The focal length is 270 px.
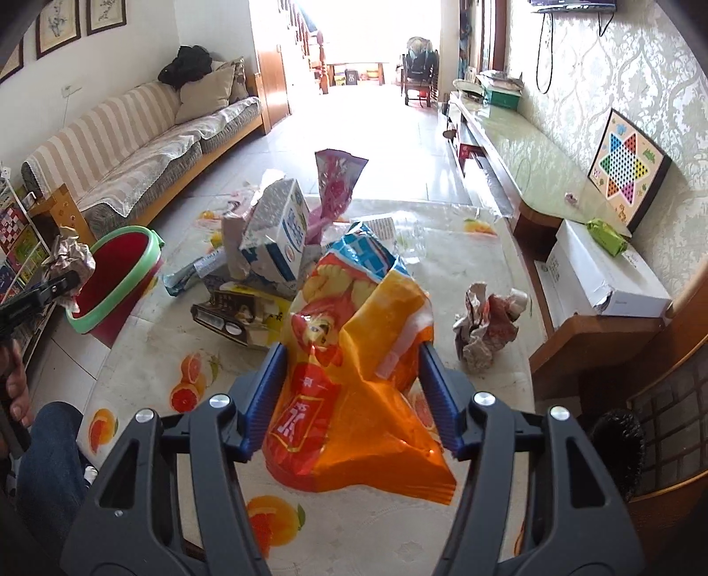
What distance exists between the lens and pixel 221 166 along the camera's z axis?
66.81 inches

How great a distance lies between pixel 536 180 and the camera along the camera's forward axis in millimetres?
601

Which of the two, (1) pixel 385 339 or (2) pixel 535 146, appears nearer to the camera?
(1) pixel 385 339

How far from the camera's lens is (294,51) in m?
2.227

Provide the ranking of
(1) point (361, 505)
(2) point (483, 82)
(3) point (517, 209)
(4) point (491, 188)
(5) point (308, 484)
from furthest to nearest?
(2) point (483, 82) → (4) point (491, 188) → (3) point (517, 209) → (1) point (361, 505) → (5) point (308, 484)

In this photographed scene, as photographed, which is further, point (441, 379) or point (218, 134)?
point (218, 134)

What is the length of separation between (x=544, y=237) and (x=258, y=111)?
2.197 m

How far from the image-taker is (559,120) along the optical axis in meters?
0.801

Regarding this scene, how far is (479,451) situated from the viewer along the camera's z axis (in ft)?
0.179

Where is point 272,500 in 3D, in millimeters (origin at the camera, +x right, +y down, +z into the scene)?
(-69, 193, 170)

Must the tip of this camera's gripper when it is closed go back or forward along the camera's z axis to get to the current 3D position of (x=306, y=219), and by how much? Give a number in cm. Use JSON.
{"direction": "forward", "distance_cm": 17.2}

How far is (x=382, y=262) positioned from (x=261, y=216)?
0.513ft

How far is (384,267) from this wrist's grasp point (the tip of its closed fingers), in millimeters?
45

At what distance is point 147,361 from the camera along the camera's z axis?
0.260 meters

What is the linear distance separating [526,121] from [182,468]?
5.748 ft

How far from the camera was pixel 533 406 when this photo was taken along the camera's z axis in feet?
0.679

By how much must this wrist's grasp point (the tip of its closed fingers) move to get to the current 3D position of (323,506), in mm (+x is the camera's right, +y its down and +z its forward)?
(-25, 156, 39)

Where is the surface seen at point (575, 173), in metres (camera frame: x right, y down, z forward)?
(0.785, -0.368, 0.662)

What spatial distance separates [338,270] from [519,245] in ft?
2.221

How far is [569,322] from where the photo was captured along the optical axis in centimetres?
35.5

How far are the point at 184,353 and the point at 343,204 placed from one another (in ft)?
0.893

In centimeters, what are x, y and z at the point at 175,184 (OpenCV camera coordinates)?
(-96.2, -50.9, 118.8)

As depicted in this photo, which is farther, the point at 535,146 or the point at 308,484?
the point at 535,146

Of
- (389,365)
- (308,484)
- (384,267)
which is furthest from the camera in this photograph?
(384,267)

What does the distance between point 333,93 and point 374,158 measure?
2577 mm

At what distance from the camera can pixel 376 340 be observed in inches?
4.24

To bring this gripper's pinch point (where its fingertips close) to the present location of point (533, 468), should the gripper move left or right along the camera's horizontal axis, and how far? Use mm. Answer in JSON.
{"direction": "right", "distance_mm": 53}
